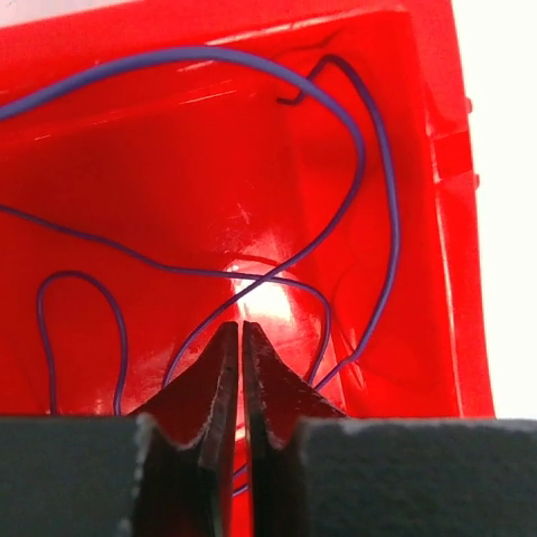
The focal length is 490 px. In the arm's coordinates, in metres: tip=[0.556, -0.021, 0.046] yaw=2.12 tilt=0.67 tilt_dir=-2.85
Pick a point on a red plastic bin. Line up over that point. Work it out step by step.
Red plastic bin: pixel (165, 161)
Where the gripper would land: (235, 315)
Offset right in the image ≈ -0.022 m
Offset up in the image ≈ 0.051 m
Image right, in the arm's axes = (cos(yaw), sin(yaw)) = (cos(2.12), sin(2.12)) = (-0.522, 0.853)
Image up, in the arm's axes = (-sin(yaw), cos(yaw)) = (-0.853, -0.522)
Move = offset right · image right + offset up · image up = -0.022 · (-0.522, 0.853) + 0.051 · (-0.853, -0.522) = (-0.032, -0.045) m
Goal = tip + move = (0.556, -0.021) + (-0.032, -0.045) = (0.524, -0.066) m
Distance to move = √((-0.032)² + (-0.045)²) = 0.055 m
Lined up before moving (within 0.02 m)? 0.055 ≥ 0.02, so no
